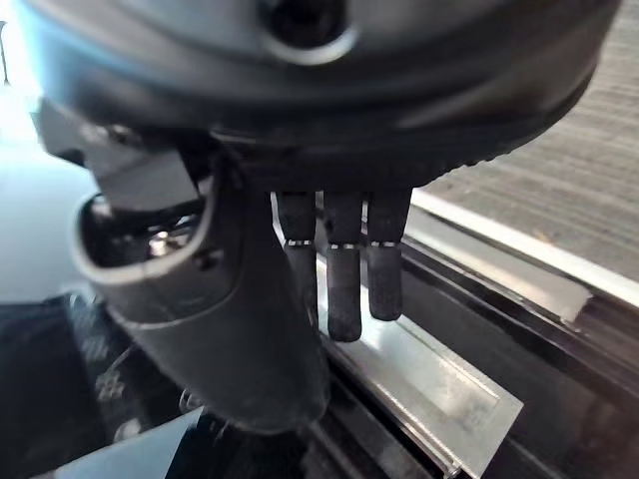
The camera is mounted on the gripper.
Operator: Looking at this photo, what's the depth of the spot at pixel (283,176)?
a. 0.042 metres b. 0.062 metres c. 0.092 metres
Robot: b
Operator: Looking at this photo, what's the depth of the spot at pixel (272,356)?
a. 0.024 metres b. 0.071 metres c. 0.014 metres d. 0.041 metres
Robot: b
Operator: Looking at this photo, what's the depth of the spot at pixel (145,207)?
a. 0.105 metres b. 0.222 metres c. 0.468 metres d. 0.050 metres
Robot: d
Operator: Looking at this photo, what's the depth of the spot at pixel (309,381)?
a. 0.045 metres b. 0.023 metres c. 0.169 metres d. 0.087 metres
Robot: d
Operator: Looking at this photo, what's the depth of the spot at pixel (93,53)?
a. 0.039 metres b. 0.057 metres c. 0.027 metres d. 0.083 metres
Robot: a
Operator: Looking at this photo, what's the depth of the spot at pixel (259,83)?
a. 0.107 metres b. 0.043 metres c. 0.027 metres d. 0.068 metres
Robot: b
